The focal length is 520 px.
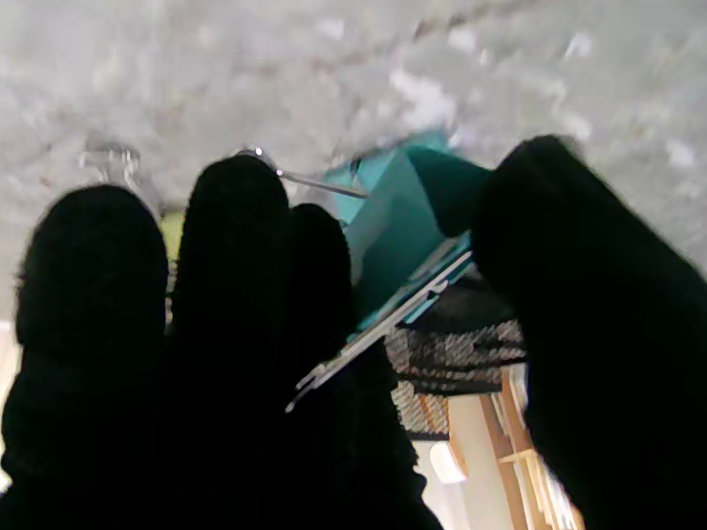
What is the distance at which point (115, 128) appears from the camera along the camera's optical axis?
0.594 ft

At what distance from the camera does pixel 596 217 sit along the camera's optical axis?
70mm

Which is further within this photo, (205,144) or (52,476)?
(205,144)

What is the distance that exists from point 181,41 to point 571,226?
12.0 cm

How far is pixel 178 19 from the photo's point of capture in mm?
136

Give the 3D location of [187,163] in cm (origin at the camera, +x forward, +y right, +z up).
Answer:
(20.5, -6.7, 4.1)

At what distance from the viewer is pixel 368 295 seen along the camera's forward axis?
0.332 ft

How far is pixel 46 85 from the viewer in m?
0.158

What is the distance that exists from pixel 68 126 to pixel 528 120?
16.0cm

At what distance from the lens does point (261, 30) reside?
14.1 centimetres

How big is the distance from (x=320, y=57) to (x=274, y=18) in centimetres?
1.9

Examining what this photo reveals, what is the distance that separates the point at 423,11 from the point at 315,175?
0.288ft

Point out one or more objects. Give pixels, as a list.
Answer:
- teal binder clip [402, 219]

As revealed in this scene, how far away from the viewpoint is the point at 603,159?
20.8 centimetres

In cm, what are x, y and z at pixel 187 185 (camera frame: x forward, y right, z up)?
(22.2, -7.2, 3.4)

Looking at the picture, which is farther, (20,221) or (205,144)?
(20,221)

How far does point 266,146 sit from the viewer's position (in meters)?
0.194

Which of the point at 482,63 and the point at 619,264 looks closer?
the point at 619,264
